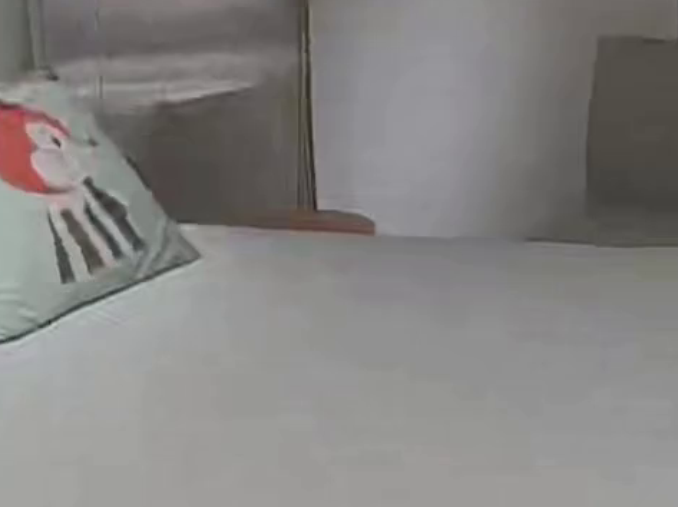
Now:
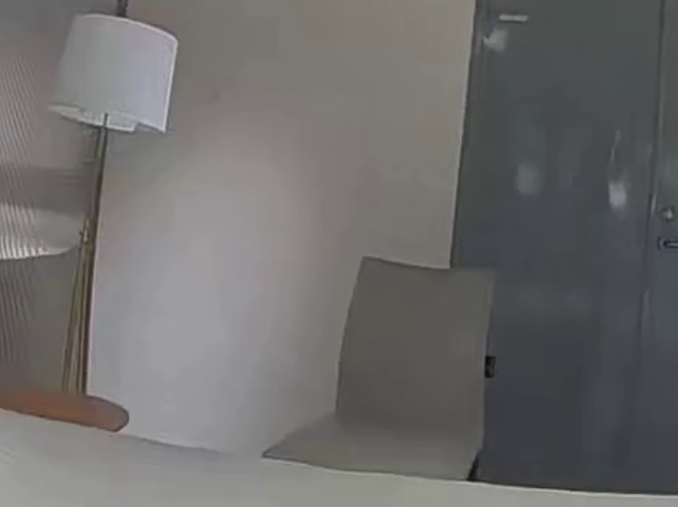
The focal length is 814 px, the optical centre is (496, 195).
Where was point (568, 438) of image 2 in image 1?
out of view
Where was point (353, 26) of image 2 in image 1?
out of view
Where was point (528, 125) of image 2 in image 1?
out of view
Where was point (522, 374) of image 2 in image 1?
out of view
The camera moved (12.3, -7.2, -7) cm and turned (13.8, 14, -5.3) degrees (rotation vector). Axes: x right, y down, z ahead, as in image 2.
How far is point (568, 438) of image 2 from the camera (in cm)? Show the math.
Same point in image 1: out of view, so can't triangulate
Depth ≈ 293.3 cm
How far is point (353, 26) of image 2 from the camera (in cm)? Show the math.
Same point in image 1: out of view, so can't triangulate
Depth ≈ 297.3 cm
